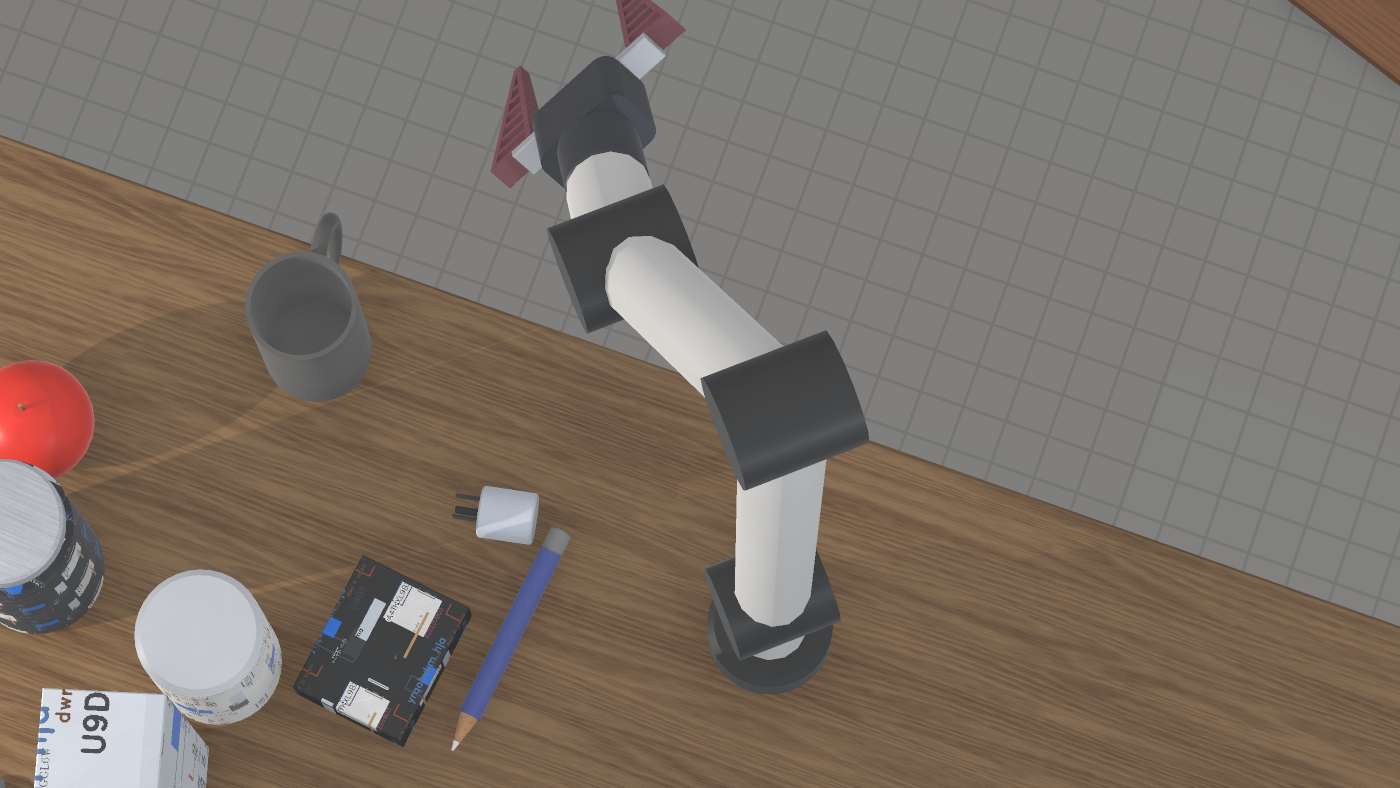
### Is the spot at x=285, y=222 more remote from the camera than the can at pixel x=208, y=646?
Yes

### camera to the spot at x=1055, y=224 distance pls
[metres] No need to be exact.
3.4 m

### What's the distance to the charger at pixel x=502, y=514 from the camera position (metres)? No need to be exact.
2.5 m

